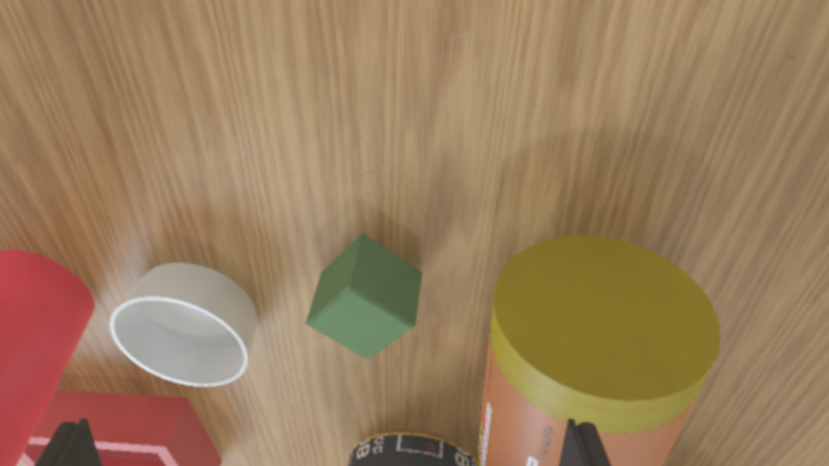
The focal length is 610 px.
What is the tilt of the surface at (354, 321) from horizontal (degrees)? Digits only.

0

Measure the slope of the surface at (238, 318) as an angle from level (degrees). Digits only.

85

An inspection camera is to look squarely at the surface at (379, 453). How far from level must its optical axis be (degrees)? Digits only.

0

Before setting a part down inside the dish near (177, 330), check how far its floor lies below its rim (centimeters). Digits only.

1.7

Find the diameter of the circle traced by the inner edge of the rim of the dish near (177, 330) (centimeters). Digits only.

5.0

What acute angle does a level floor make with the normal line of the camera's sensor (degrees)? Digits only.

48

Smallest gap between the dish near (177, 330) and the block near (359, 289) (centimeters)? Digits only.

3.3

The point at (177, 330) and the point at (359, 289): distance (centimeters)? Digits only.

10.4

